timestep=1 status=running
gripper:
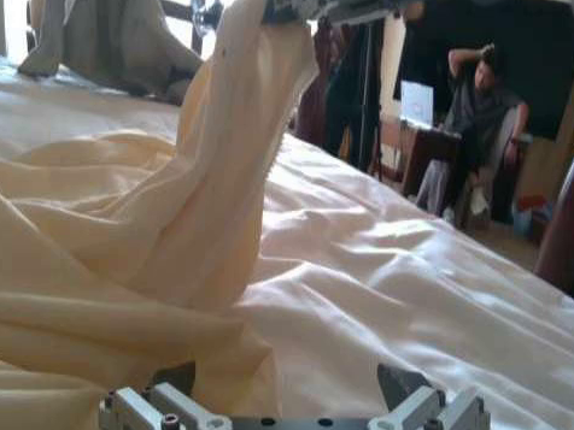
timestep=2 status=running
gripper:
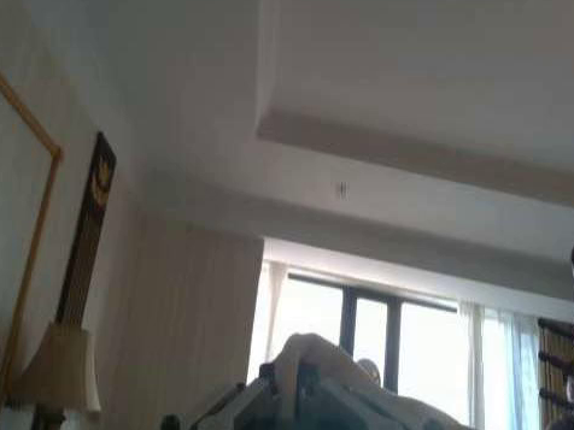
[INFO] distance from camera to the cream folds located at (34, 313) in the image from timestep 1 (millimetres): 165
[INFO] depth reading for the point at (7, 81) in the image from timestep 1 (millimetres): 904
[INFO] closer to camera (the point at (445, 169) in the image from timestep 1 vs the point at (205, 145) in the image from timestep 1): point at (205, 145) in the image from timestep 1
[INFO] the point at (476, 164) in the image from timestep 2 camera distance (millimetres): 2861
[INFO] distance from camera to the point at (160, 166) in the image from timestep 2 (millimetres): 3407
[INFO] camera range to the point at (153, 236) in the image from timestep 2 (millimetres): 3636
